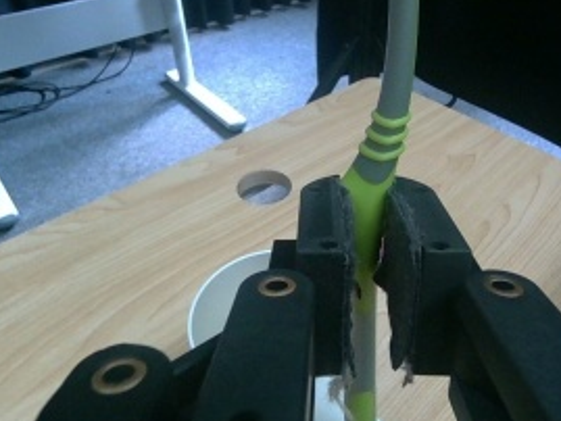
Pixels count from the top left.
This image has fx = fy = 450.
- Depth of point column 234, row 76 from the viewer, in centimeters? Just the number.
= 181.6
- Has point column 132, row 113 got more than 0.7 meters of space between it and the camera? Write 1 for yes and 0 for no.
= 1
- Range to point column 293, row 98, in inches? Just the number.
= 66.1
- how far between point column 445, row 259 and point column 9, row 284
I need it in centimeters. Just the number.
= 35.4
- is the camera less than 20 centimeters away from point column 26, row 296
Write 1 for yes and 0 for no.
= 0
